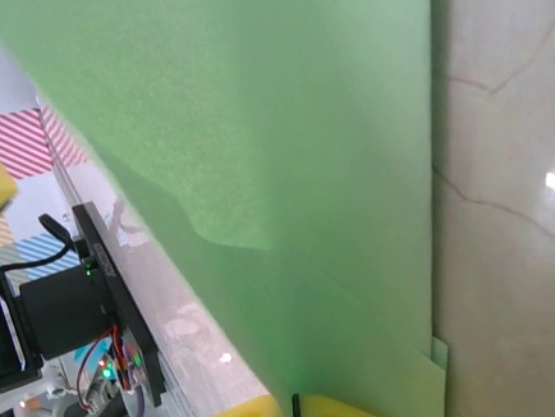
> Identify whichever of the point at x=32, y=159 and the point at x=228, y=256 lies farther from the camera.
the point at x=32, y=159
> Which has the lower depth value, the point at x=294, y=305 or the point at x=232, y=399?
the point at x=294, y=305
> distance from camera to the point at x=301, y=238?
about 7.2 centimetres
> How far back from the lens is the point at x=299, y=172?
about 6.7 centimetres
